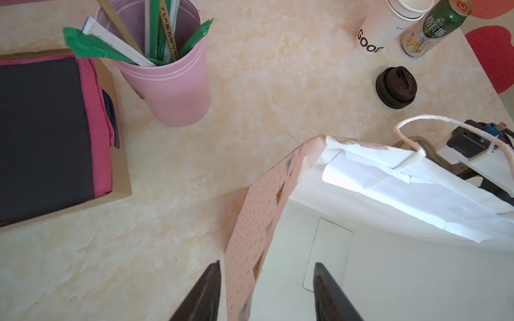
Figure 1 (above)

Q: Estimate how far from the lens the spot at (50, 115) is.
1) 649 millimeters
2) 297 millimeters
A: 2) 297 millimeters
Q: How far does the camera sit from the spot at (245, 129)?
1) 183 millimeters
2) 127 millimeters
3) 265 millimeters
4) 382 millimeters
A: 4) 382 millimeters
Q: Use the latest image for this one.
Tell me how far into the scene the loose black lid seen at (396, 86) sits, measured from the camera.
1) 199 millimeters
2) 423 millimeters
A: 2) 423 millimeters
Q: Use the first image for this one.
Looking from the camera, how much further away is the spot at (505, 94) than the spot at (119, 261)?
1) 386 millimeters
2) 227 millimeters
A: 2) 227 millimeters
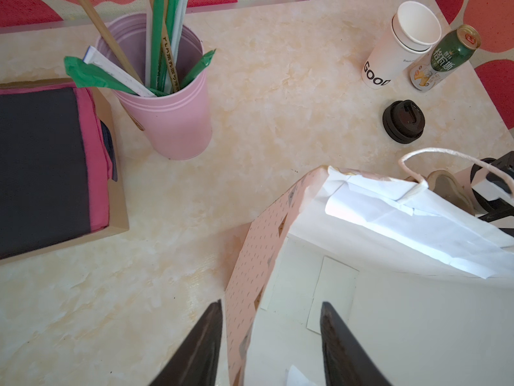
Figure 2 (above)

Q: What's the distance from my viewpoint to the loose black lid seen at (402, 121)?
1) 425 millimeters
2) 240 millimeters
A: 1) 425 millimeters
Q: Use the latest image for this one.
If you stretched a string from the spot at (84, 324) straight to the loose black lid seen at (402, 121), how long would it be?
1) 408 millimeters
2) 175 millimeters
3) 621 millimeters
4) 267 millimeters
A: 3) 621 millimeters
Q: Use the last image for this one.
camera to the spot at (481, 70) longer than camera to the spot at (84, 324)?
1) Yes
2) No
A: 1) Yes
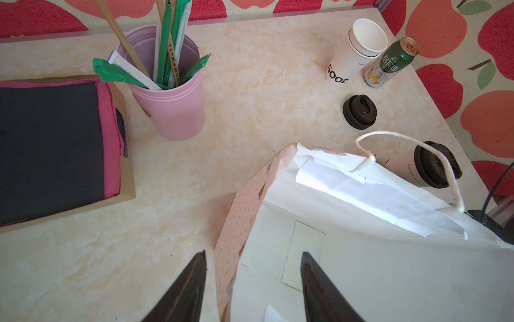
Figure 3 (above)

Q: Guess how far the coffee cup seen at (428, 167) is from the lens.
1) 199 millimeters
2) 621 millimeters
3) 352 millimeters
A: 3) 352 millimeters
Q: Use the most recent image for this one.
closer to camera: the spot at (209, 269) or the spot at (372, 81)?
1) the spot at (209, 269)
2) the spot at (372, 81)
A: 1) the spot at (209, 269)
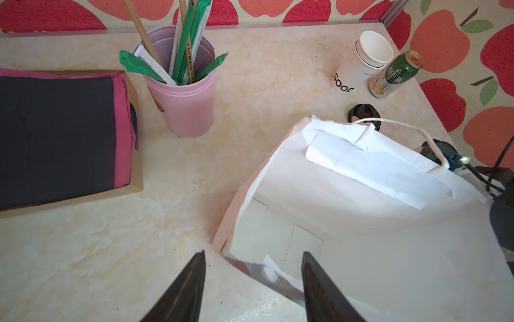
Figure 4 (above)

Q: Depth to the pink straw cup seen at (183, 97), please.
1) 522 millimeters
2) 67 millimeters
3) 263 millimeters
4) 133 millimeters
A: 3) 263 millimeters
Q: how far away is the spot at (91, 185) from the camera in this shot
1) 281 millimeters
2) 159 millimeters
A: 1) 281 millimeters
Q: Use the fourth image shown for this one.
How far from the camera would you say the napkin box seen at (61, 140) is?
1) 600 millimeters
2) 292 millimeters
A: 2) 292 millimeters
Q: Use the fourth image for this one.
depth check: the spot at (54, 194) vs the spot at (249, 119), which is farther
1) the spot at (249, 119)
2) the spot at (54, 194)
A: 1) the spot at (249, 119)
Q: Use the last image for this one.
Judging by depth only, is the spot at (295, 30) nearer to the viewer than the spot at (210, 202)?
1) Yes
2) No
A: 2) No
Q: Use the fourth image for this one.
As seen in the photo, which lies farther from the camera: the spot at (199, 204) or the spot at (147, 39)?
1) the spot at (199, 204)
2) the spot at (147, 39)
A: 1) the spot at (199, 204)
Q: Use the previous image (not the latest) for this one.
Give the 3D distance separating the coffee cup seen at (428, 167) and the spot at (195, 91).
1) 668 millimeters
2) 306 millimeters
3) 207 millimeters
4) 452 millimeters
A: 4) 452 millimeters
